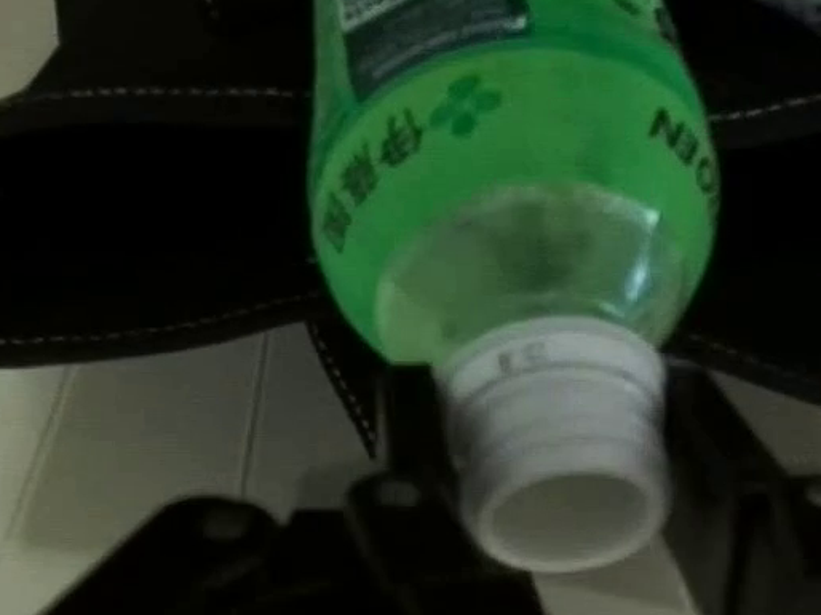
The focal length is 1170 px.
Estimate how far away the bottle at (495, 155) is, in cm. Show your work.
Actual size ≈ 6.2 cm
Edges: (309, 160), (713, 150)
Size in pixels = √((713 - 309)² + (160 - 150)²) = 404 px
Depth = focal length · actual size / size in pixels = 1170 · 6.2 / 404 = 18.0 cm
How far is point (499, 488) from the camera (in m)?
0.15
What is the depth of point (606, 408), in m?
0.15
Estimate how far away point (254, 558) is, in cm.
11.5
